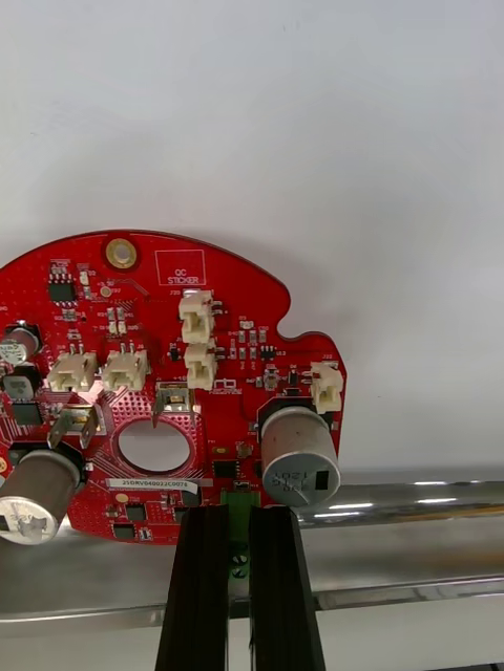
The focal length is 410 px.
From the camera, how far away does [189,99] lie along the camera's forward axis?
3.65 inches

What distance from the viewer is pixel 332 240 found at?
0.369 feet

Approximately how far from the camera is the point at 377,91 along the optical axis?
0.098 meters

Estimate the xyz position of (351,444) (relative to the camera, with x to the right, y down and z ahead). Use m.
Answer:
(0.039, 0.043, 0.148)

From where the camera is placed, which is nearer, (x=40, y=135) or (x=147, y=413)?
(x=40, y=135)

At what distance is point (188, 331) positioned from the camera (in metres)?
0.099

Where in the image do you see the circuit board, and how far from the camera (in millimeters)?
(158, 388), 113 millimeters

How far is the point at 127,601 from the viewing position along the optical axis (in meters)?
0.127

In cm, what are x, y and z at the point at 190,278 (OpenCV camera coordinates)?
(-1.2, -1.1, 9.8)

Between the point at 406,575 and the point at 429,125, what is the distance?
14.3 cm

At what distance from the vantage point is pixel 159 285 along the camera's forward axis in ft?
0.324

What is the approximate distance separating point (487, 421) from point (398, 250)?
83 millimetres

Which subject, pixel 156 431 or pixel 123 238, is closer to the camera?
pixel 123 238

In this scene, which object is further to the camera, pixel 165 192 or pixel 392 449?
pixel 392 449

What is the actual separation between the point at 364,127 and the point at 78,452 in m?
0.118

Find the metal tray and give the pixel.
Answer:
[419,501]

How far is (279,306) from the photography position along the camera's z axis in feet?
0.344

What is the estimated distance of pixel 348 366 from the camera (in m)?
0.132

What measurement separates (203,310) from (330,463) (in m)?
0.050
